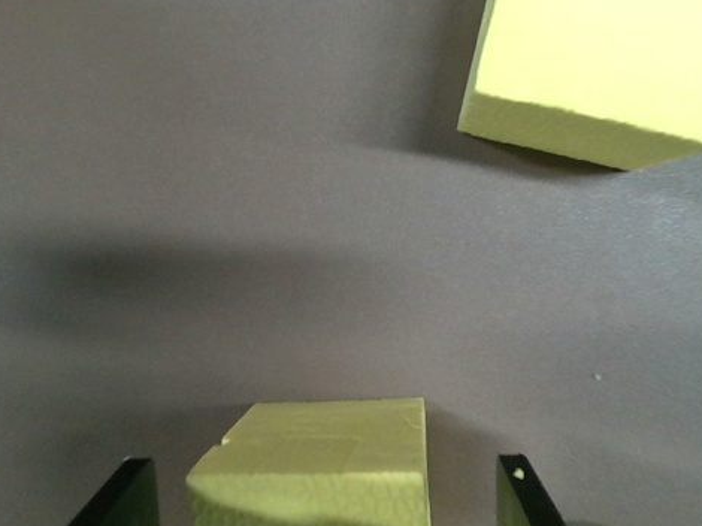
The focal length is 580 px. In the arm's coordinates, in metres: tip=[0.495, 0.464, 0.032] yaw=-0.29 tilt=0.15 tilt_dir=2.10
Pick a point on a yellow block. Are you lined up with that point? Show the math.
Yellow block: pixel (311, 498)
Spot straight below the gripper: (328, 463)
Error right in the image ~ 0.001 m
Error up in the image ~ 0.001 m
Image right, in the arm's axes = (cos(yaw), sin(yaw)) = (cos(-0.29), sin(-0.29)) = (0.958, -0.286)
Image up, in the arm's axes = (-sin(yaw), cos(yaw)) = (0.286, 0.958)
Move = error right * image right + error up * image up = 0.001 * (0.958, -0.286) + 0.001 * (0.286, 0.958) = (0.001, 0.001) m
Goal = tip + move = (0.495, 0.464) + (0.001, 0.001) = (0.496, 0.465) m
Distance to move = sqrt(0.001**2 + 0.001**2) = 0.001 m
Lined up (within 0.02 m)? 0.001 < 0.02, so yes
